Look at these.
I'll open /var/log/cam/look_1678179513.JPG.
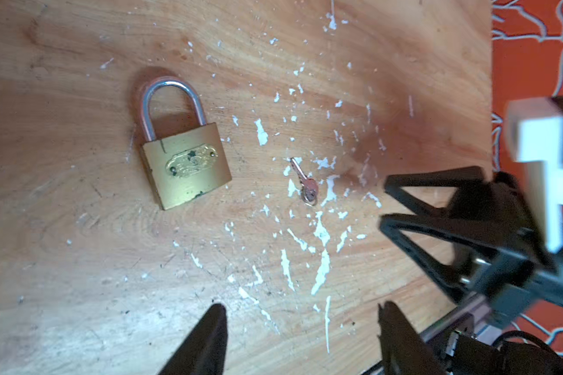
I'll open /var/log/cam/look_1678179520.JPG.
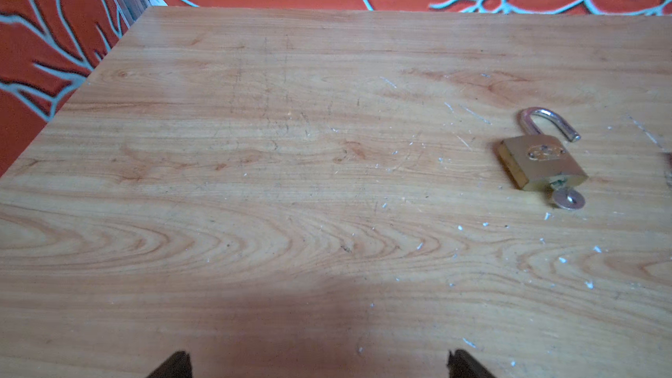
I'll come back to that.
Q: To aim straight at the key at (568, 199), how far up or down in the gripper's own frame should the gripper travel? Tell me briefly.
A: Just 1.0 centimeters up.
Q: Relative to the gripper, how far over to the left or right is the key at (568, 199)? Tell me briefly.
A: About 18.3 centimeters right.
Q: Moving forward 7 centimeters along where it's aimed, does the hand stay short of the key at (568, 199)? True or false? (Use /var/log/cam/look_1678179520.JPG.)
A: true
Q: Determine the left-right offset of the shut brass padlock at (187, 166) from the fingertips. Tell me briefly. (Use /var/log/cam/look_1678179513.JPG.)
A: Close to 6.8 centimeters left.
